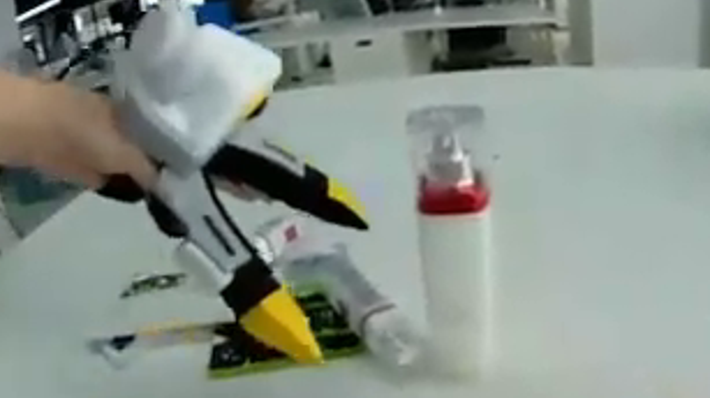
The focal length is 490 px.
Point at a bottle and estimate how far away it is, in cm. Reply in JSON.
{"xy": [454, 193], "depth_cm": 24.4}
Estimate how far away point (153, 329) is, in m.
0.385
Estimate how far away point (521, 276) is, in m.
0.382
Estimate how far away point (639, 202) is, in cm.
45.8
